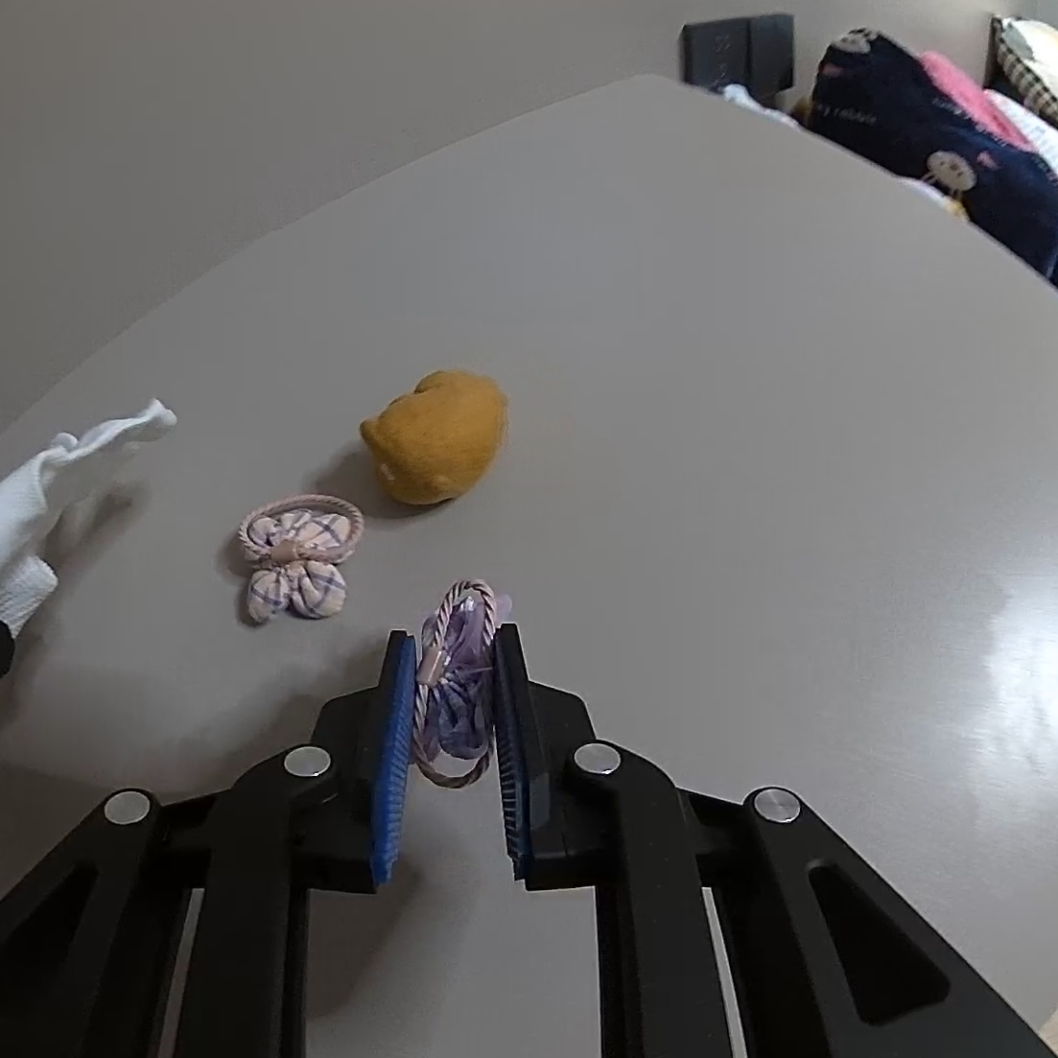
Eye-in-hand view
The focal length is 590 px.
**Question:** How wide does the hand have to open to take the yellow plush toy at (434,438)?
a. 5 cm
b. 3 cm
c. 6 cm
**Answer:** a.

**Question:** In this picture, how far from the camera is the yellow plush toy at (434,438)?
a. 11 cm
b. 24 cm
c. 16 cm
**Answer:** c.

